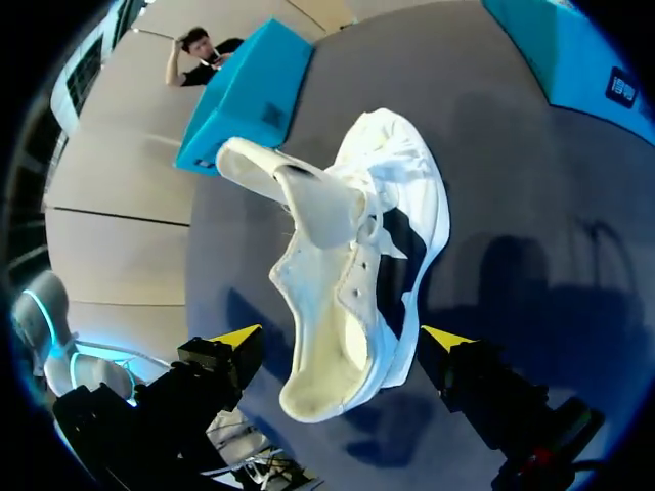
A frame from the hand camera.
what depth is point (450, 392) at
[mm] The camera is 65 millimetres from point (450, 392).
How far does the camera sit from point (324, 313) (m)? It's 0.172 metres away.
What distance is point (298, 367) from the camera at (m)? Estimated at 0.157 metres.
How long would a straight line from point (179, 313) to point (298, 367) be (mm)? ~1950 millimetres
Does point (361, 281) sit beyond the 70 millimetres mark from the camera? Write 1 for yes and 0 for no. 1
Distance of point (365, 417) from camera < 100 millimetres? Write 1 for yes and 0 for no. 0
